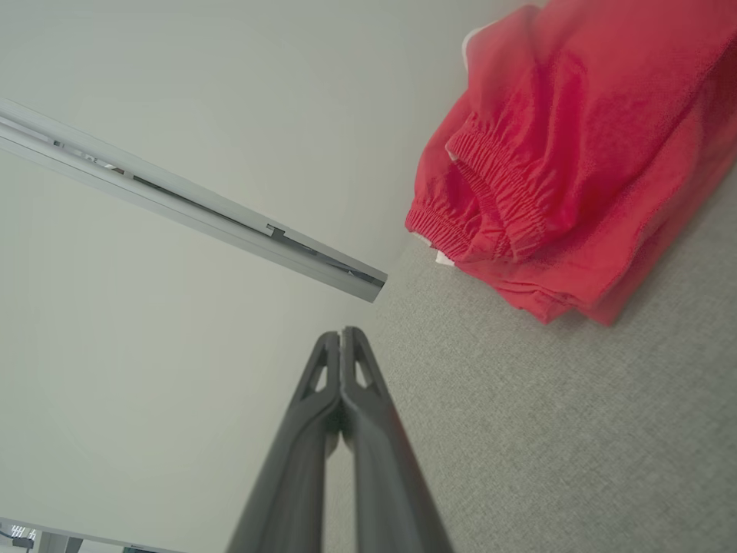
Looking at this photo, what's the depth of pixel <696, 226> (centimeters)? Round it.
About 16 centimeters from the camera.
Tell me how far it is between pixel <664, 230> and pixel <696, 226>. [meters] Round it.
0.01 meters
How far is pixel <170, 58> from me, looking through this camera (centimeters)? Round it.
Roughly 44 centimeters.
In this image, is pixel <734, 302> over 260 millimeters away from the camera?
no
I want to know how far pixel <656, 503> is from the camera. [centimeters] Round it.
14 centimeters from the camera.
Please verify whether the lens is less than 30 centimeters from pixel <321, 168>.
no
